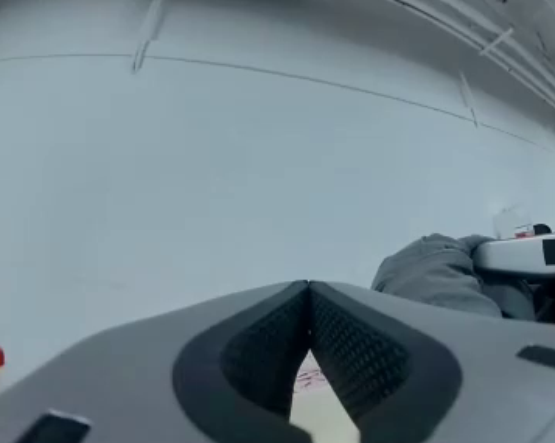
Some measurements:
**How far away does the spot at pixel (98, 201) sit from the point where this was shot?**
Approximately 95.0cm.

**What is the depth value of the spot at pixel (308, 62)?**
Approximately 128.6cm.

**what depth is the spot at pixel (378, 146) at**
Approximately 129.0cm.

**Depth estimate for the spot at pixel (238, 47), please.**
Approximately 120.4cm.

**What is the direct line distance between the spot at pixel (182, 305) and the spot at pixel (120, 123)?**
Approximately 89.4cm.

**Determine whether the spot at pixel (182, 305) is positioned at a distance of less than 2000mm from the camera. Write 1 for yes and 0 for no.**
1

